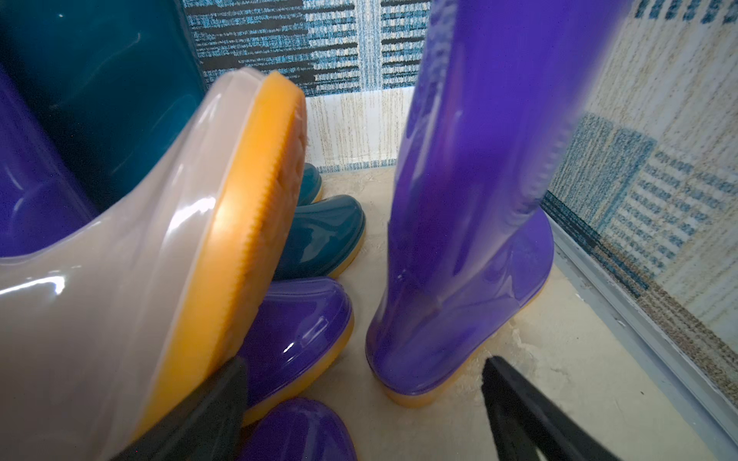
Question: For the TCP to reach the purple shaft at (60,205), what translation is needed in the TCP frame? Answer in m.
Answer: 0.153 to the left; 0.040 up; 0.056 forward

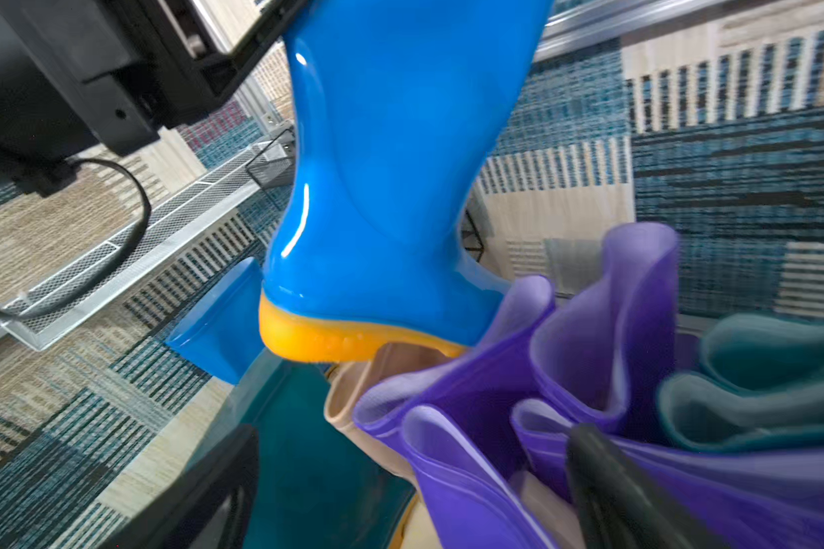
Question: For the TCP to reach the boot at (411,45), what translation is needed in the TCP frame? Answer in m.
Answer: 0.003 to the left; 0.100 up; 0.120 forward

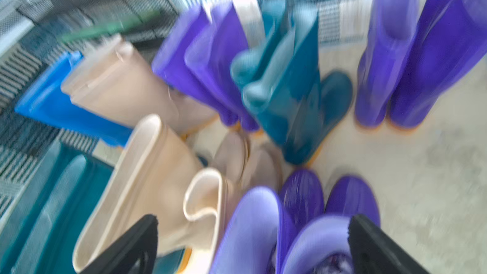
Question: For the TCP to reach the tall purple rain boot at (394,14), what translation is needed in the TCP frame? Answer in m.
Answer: 0.167 to the right; 0.072 up; 0.210 forward

